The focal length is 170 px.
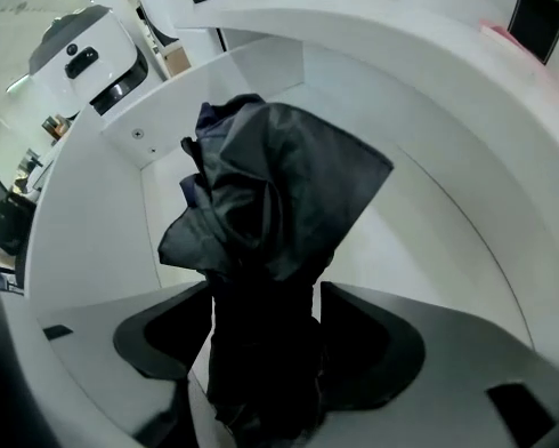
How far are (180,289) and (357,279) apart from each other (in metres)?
0.141

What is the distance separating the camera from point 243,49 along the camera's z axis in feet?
0.478

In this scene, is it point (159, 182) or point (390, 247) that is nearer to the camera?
point (390, 247)

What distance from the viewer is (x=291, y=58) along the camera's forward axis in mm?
182

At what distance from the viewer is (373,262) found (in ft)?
0.497

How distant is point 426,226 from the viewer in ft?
0.503

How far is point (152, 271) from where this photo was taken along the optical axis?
0.170 m

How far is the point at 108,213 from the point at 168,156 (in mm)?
121

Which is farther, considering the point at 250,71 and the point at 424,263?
the point at 250,71

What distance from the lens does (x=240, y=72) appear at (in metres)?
0.169

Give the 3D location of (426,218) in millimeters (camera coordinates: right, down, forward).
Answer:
(156, 0, 156)

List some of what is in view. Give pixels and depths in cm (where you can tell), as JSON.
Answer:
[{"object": "open drawer", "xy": [418, 237], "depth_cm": 15.2}, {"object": "folded black umbrella", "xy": [269, 202]}]

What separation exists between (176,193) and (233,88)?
161 millimetres

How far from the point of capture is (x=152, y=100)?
138 millimetres

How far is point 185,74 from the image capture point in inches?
5.39

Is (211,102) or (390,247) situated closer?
(390,247)

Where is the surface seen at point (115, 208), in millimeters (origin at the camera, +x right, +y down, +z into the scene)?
(-178, -10, 143)

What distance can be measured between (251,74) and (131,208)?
236 millimetres
